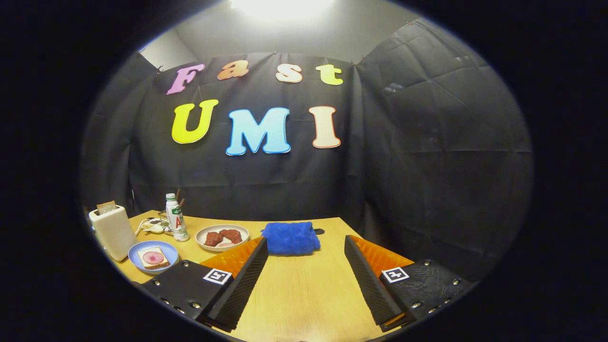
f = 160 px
Q1. Along the viewing direction, how far away is the surface at (243, 84)?
A1. 532 mm

Q2. distance from camera to the surface at (370, 104)?
A2. 569 mm

Q3. How far would I have to move to get from the surface at (257, 151) to the surface at (391, 165) in a straight line?
A3. 573 mm

Q4. So how far away from us is the surface at (394, 123) in this picture?
A4. 537 mm

Q5. depth of the surface at (257, 151)
A5. 633 mm

